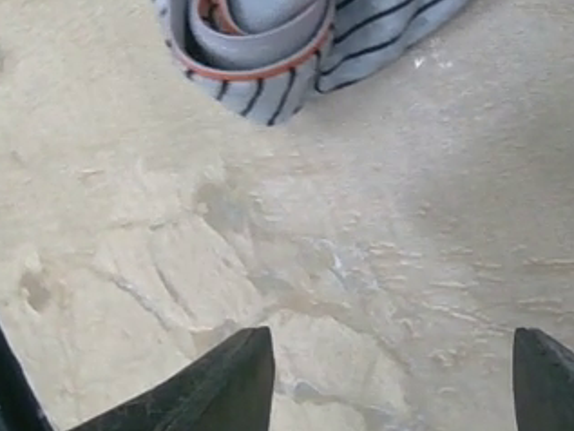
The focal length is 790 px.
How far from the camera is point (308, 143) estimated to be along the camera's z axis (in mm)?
197

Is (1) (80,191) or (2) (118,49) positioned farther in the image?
(1) (80,191)

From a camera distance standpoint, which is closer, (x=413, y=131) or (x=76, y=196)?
(x=413, y=131)

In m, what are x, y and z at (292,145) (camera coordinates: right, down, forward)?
(0.002, -0.018, 0.199)

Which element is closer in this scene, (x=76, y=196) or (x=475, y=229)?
(x=475, y=229)

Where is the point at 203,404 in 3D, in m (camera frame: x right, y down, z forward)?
(-0.010, 0.023, 0.103)

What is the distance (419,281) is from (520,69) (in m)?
0.059

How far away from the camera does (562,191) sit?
0.552ft

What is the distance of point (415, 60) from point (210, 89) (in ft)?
0.155

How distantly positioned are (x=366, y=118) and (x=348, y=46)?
1.9cm

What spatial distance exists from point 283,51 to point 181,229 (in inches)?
3.28

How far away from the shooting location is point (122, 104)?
0.732ft

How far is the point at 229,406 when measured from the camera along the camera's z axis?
108mm

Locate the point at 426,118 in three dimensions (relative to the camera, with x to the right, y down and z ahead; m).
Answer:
(0.033, -0.022, 0.179)

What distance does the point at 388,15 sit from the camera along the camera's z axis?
0.169 meters

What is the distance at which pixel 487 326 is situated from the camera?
188 mm

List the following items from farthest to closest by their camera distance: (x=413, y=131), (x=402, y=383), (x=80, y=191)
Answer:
(x=80, y=191), (x=402, y=383), (x=413, y=131)

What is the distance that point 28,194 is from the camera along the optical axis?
25.2 centimetres

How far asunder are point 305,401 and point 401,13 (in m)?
0.112

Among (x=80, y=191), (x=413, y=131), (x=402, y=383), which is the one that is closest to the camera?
(x=413, y=131)

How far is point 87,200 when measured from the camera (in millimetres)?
241

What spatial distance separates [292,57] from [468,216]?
2.27 inches

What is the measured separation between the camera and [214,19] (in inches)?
6.24
